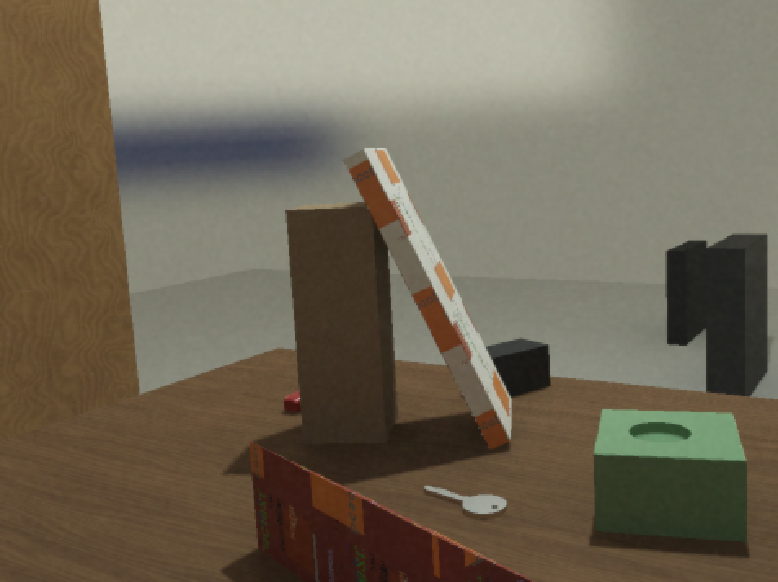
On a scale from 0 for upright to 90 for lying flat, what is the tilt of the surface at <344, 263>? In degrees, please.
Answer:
0
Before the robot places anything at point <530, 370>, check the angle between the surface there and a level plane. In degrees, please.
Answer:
90
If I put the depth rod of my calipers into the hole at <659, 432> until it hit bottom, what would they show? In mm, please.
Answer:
6
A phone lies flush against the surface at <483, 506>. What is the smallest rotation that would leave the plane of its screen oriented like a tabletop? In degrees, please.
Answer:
2
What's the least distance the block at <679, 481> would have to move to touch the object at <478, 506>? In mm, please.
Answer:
48
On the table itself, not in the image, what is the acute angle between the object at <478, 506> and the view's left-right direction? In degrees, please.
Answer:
36
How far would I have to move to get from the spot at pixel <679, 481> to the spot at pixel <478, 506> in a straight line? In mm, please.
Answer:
107
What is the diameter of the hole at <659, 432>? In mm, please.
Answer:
32
